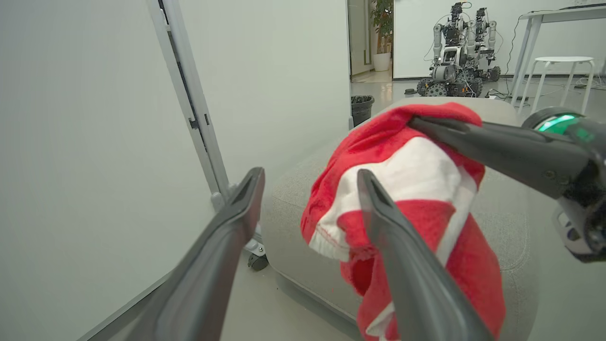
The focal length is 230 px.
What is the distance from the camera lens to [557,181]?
9.7cm

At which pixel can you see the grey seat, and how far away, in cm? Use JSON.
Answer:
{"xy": [293, 190], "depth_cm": 55.3}

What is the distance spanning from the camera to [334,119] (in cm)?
132.8

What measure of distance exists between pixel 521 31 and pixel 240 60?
11.540 ft

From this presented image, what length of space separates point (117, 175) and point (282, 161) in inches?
23.99

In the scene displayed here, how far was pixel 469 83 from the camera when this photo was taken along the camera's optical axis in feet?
7.90

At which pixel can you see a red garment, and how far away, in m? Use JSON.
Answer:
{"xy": [417, 171], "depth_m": 0.101}

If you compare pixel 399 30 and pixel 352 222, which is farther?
pixel 399 30

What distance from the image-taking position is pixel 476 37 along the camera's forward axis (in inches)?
102.57

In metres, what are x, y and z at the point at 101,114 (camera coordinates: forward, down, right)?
(0.523, -0.114, -0.469)

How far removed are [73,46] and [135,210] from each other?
1.321 ft

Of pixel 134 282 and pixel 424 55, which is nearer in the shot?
pixel 134 282

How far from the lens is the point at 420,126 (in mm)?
119

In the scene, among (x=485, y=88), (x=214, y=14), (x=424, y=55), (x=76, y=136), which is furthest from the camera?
(x=424, y=55)

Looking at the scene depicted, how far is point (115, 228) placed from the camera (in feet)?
1.90

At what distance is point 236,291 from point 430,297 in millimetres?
775

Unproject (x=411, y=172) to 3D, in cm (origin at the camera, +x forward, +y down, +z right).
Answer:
(10.2, 0.4, 4.8)

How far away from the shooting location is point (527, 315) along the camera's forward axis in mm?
307

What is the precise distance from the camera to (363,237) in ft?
0.30
